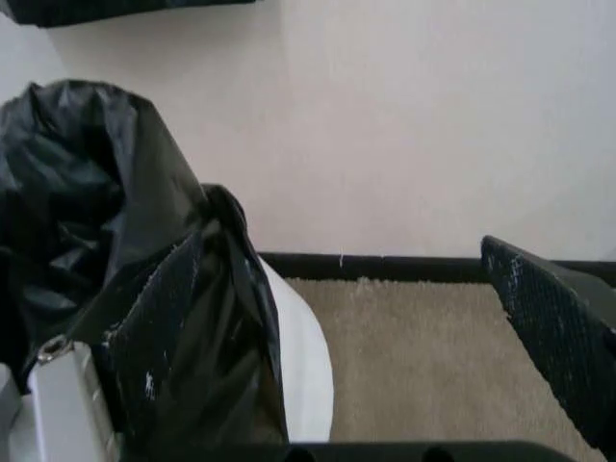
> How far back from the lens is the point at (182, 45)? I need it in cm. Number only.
37.5
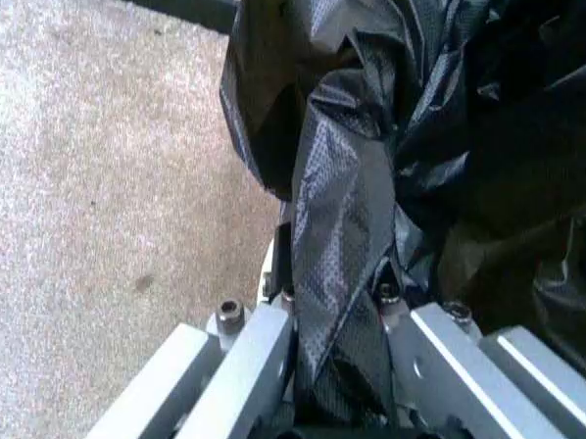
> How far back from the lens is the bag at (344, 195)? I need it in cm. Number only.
9.4
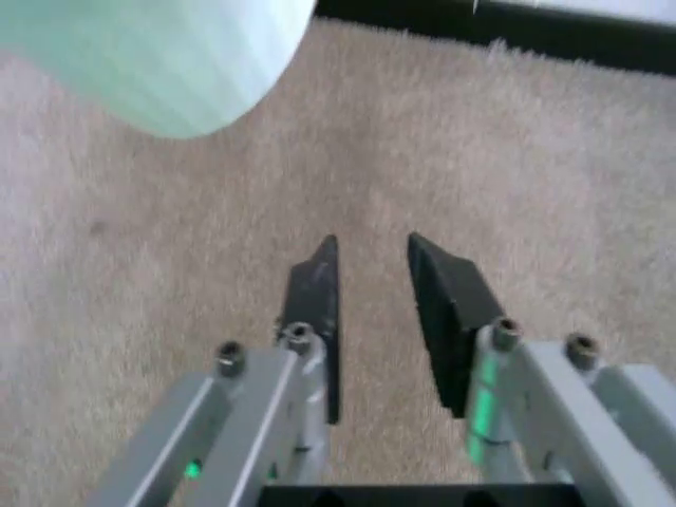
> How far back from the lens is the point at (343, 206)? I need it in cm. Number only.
40.2
